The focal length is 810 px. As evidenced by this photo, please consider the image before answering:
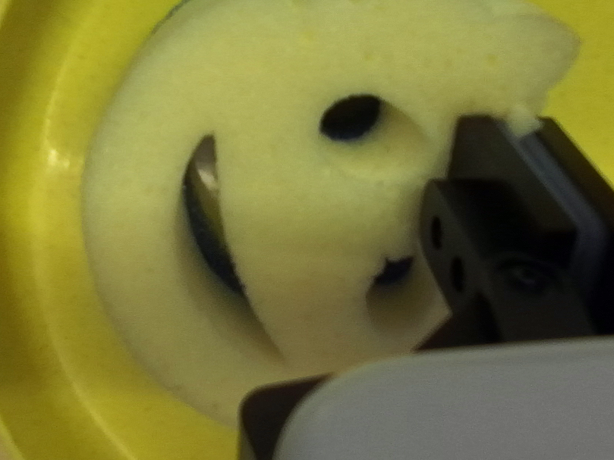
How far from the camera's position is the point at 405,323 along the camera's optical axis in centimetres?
17.8

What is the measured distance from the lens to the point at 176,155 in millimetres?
159

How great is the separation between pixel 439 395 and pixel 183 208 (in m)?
0.100

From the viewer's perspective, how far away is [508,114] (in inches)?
6.07

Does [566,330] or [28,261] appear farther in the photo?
[28,261]

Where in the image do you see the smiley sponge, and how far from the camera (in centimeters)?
(272, 75), 15.3 centimeters

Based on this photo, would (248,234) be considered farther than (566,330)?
Yes

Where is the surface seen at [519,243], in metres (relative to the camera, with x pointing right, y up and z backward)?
(0.031, -0.002, -0.129)

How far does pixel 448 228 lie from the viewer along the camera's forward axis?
14.3cm

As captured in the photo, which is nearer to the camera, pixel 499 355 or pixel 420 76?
pixel 499 355

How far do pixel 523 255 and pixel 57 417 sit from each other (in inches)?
5.13

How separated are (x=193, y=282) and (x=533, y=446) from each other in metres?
0.109

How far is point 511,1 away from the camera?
0.498ft

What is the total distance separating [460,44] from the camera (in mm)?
151

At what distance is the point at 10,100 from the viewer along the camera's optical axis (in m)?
0.174

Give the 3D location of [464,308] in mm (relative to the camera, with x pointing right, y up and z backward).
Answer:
(22, -11, -119)

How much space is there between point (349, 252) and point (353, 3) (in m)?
0.050

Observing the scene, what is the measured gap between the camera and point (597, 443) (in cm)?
7.5
